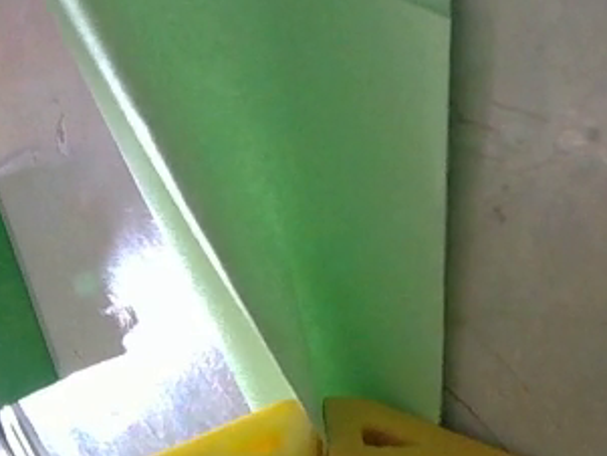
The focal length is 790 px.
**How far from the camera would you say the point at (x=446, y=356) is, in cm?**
around 8.0 cm

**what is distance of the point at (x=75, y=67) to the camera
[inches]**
around 5.6 in

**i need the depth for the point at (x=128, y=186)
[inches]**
around 5.5 in

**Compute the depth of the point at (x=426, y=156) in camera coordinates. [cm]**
around 7.0 cm

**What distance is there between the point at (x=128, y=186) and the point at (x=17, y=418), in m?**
around 0.227 m

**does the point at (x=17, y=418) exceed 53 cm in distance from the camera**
nope

